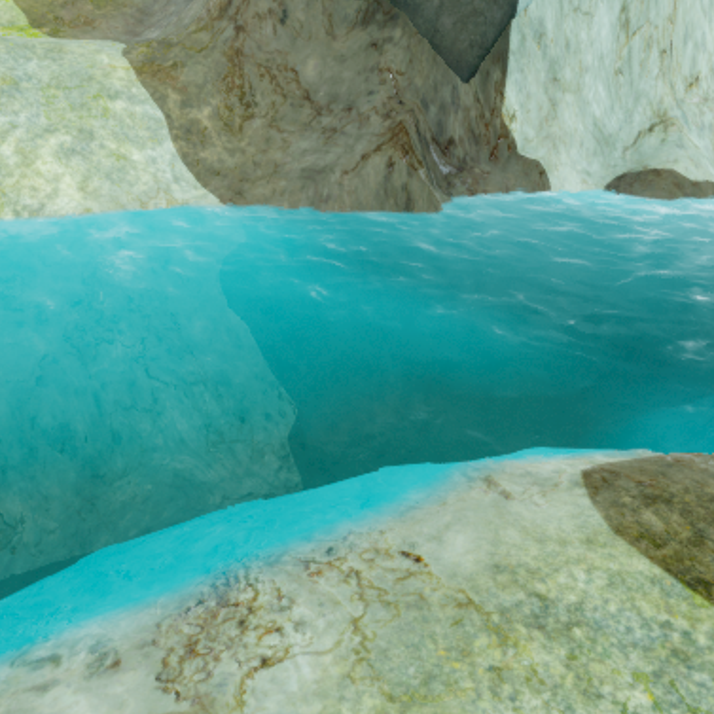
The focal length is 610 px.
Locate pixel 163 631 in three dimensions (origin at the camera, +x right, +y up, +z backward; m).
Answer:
(-1.66, -2.38, -5.02)

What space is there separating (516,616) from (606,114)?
21.2 meters

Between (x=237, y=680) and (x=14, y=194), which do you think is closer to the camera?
(x=237, y=680)

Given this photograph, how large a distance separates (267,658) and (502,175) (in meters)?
18.6

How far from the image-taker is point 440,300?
17.8 meters

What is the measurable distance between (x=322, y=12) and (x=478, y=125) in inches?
232

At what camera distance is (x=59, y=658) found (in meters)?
4.83

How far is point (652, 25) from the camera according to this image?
21808 millimetres

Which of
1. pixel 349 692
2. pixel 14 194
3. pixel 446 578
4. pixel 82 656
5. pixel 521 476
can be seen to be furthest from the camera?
pixel 14 194

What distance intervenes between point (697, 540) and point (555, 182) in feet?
54.9

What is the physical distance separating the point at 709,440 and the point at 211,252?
12847 millimetres

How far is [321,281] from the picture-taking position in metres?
17.2

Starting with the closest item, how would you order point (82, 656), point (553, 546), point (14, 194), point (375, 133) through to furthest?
1. point (82, 656)
2. point (553, 546)
3. point (14, 194)
4. point (375, 133)

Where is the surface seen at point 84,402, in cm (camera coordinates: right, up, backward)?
(-604, -109, -1357)

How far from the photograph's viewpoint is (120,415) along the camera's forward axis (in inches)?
541

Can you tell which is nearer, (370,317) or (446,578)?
(446,578)

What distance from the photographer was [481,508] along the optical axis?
651cm

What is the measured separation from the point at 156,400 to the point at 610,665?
11671 mm

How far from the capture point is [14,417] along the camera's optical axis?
1314 cm

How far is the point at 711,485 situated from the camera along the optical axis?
6782 mm

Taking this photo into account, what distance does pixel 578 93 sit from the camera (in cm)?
2146

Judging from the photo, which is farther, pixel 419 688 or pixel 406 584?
pixel 406 584

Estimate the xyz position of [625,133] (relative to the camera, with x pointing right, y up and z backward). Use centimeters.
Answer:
(943, 765, -2195)
